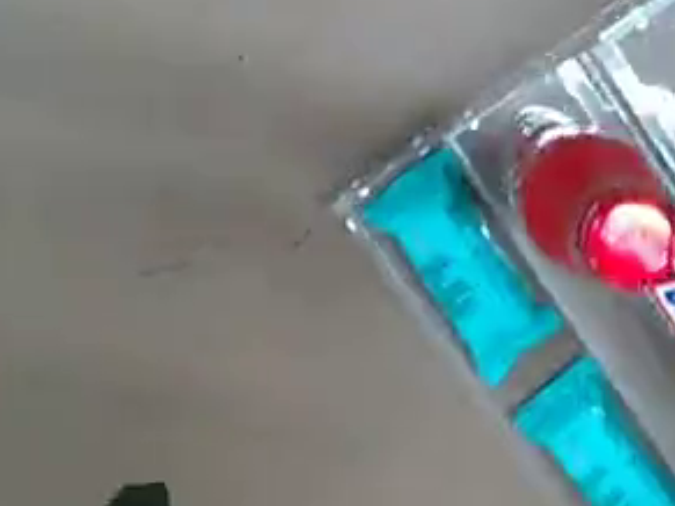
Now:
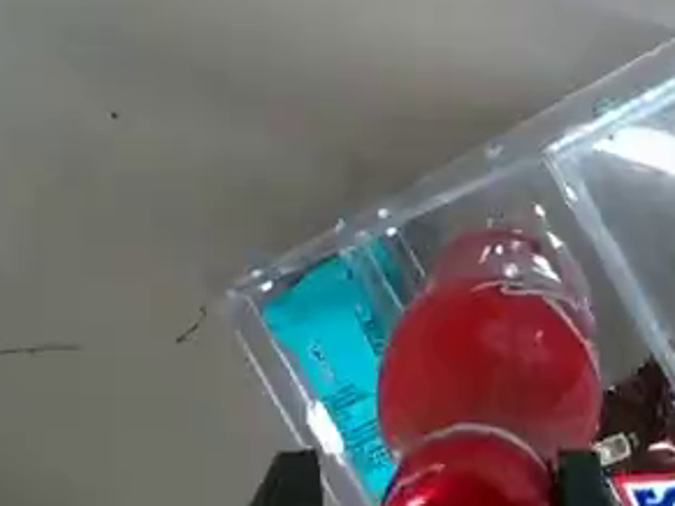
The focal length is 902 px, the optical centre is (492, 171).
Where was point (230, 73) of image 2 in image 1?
[317, 33]
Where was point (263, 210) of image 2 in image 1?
[352, 137]
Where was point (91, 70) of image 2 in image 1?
[208, 42]
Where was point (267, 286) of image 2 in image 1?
[365, 192]
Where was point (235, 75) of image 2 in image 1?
[321, 35]
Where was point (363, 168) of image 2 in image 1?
[426, 97]
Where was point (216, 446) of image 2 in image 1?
[332, 325]
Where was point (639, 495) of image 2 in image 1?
[668, 294]
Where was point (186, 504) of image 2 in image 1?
[313, 373]
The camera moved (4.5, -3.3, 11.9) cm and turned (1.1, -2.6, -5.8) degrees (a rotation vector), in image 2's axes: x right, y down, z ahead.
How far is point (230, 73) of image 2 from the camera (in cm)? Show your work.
Match in image 1: (317, 33)
Lens distortion: small
Without the rotation = (317, 33) rotated by (-1.1, 2.6, 5.8) degrees = (373, 37)
Parallax in x = 373 - 230 = 143 px
Pixels from centre = 373 - 492 = -119 px
Depth = (focal length * move right - pixels from centre * move ahead) / parallax = (902 * 4.5 - (-119) * 11.9) / 143 = (4059 - (-1416.1)) / 143 = 5475.1 / 143 = 38.3 cm
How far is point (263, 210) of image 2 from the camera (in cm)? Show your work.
Match in image 1: (352, 137)
Lens distortion: small
Without the rotation = (352, 137) rotated by (-1.1, 2.6, 5.8) degrees = (397, 143)
Parallax in x = 397 - 263 = 134 px
Pixels from centre = 397 - 492 = -95 px
Depth = (focal length * move right - pixels from centre * move ahead) / parallax = (902 * 4.5 - (-95) * 11.9) / 134 = (4059 - (-1130.5)) / 134 = 5189.5 / 134 = 38.7 cm
